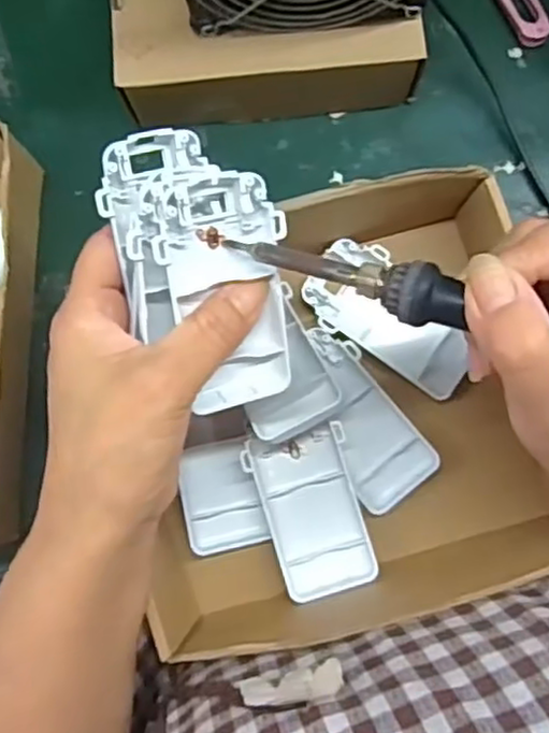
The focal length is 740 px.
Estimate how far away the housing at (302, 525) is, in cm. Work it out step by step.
Edges: (253, 437), (309, 603)
Real size ≈ 8.7 cm
Size in the image = √((309 − 253)² + (603 − 437)²) = 175 px
Distance = focal length × real size / size in the image = 740 × 8.7 / 175 = 36.8 cm
